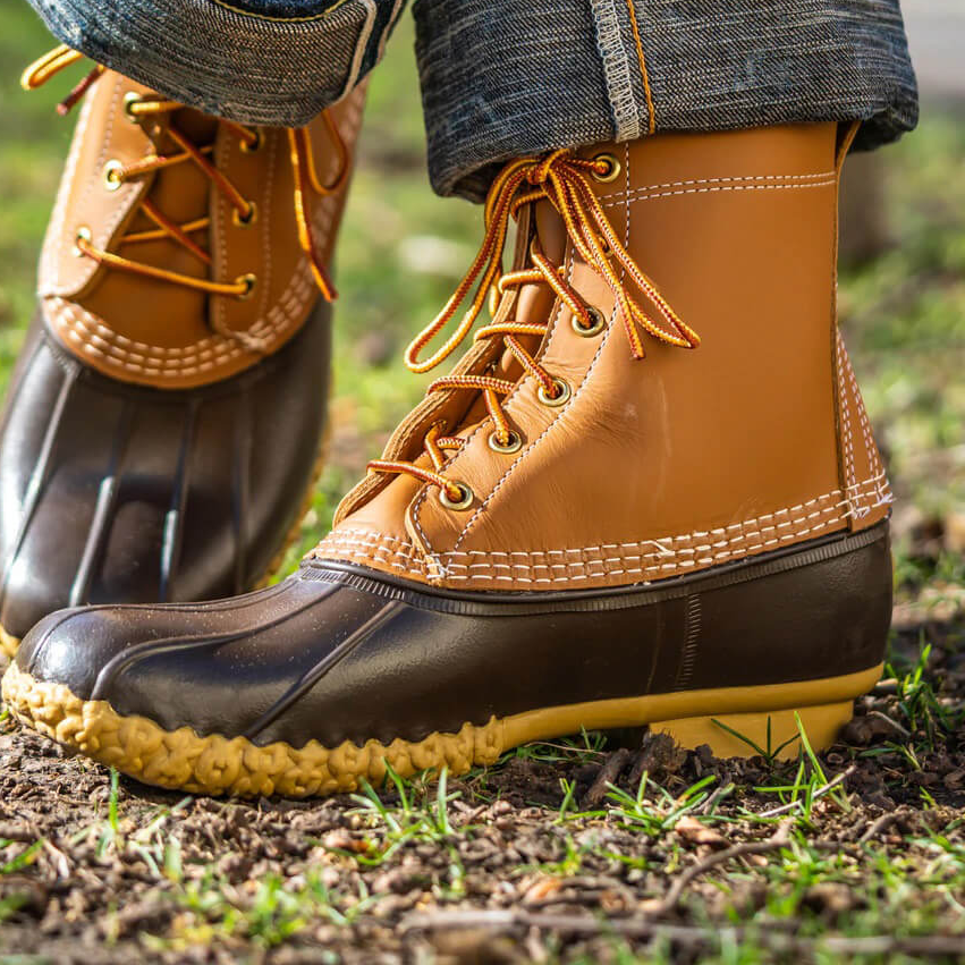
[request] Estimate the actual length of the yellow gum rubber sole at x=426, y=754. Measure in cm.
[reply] 26.3 centimeters
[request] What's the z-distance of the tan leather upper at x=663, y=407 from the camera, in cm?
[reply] 68.7 centimeters
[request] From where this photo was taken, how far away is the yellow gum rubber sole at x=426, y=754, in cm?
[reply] 67.8 centimeters
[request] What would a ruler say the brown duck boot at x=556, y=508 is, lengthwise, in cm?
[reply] 27.4 centimeters
